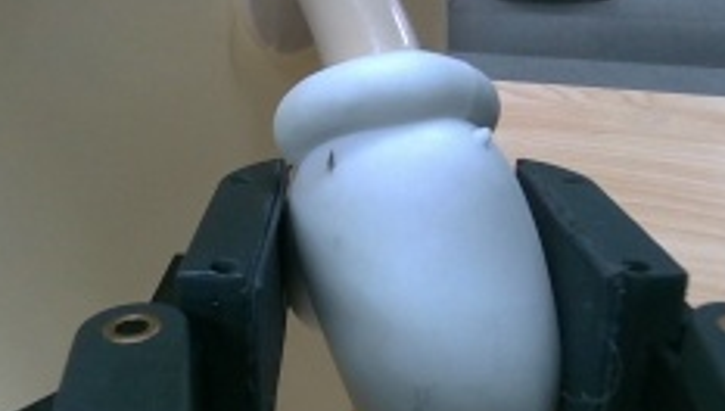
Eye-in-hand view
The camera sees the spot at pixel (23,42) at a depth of 8.7 centimeters.
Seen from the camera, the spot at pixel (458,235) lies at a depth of 8.2 centimeters.
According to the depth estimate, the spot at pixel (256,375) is 7.4 centimeters from the camera.
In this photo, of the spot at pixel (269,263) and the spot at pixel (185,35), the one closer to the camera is the spot at pixel (269,263).
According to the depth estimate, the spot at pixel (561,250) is 8.4 centimeters from the camera.
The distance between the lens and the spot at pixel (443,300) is 8.0 centimeters.
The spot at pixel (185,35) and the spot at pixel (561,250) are 7.1 centimeters apart.
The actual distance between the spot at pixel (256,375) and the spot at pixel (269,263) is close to 1.3 centimeters.
